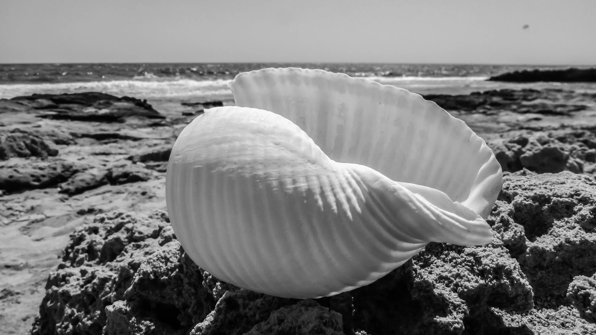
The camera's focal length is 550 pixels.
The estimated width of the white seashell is 10.1 cm.
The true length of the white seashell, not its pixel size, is 15.0 cm.
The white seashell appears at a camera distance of 24.4 cm.
